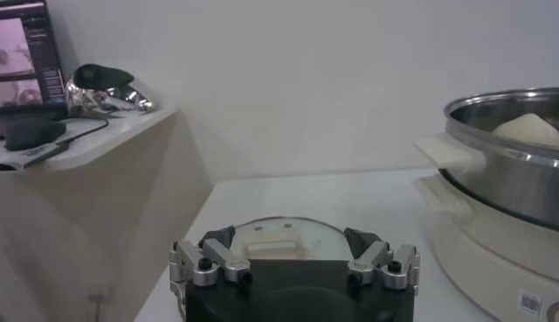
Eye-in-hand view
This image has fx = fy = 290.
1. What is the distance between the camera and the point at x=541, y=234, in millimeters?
258 mm.
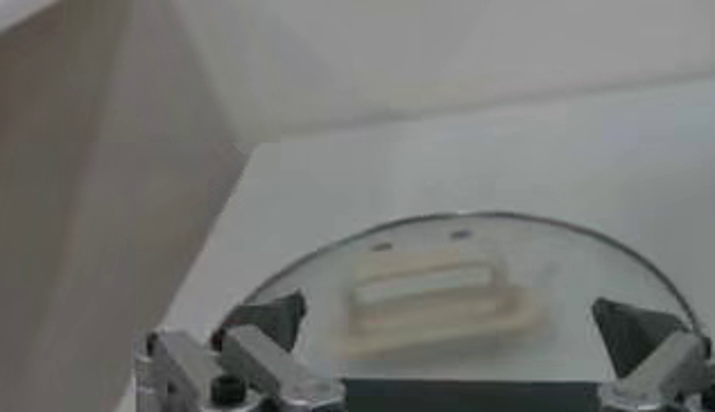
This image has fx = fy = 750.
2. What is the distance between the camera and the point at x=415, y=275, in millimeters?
389 mm.
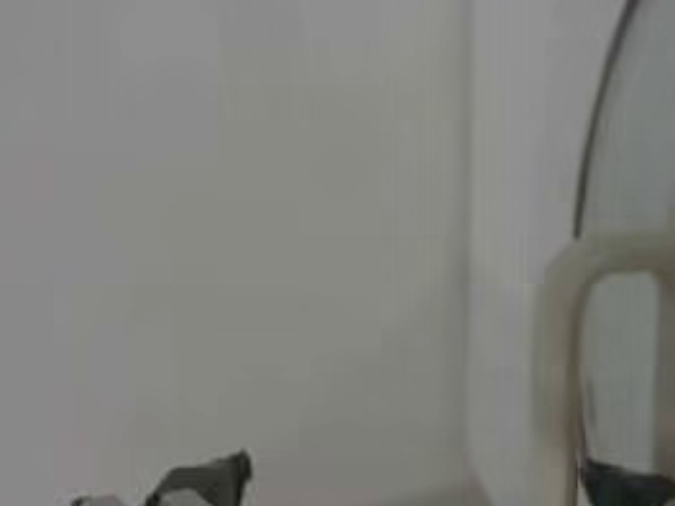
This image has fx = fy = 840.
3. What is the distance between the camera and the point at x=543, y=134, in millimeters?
376 mm.
